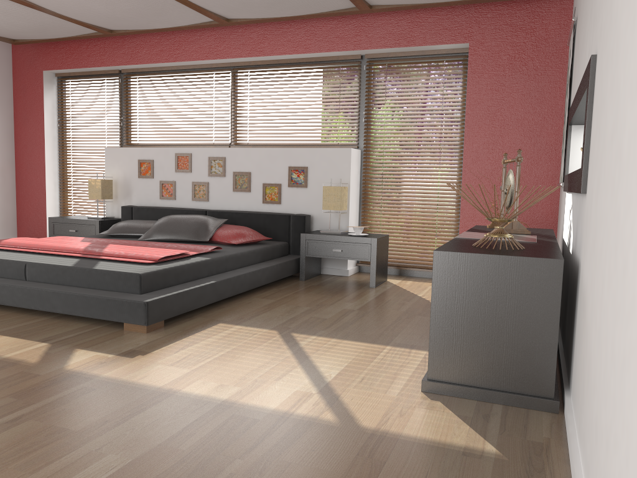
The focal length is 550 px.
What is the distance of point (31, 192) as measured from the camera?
6.76 meters

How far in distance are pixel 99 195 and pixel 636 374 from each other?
5756mm

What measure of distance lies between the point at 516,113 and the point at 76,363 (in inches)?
151

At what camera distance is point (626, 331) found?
1029 millimetres

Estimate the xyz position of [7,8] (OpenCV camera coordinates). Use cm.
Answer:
(-280, -207, 496)

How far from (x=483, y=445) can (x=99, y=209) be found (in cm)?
580

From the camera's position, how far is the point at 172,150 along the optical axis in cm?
584

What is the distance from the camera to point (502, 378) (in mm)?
2244

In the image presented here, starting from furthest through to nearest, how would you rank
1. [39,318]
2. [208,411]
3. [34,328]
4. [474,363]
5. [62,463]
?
[39,318], [34,328], [474,363], [208,411], [62,463]

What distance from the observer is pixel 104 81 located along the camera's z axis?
6503 mm

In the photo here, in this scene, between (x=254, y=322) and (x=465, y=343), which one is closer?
(x=465, y=343)

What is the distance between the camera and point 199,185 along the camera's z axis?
18.8ft

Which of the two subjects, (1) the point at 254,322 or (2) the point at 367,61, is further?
(2) the point at 367,61

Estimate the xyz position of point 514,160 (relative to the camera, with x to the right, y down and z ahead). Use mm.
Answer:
(1179, -471, 3325)

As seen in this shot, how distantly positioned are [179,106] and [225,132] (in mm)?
615

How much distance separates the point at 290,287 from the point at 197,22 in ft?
9.04

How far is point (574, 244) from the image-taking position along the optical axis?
253 cm

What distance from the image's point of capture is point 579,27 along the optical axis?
3.33 meters

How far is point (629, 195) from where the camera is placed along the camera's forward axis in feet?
3.60

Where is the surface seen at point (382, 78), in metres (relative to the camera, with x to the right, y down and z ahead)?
(0.61, -1.54, 5.29)

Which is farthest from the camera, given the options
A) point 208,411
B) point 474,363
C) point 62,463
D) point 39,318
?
point 39,318

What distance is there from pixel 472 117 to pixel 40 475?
4.21 m

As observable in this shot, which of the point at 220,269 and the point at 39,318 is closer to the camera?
the point at 39,318
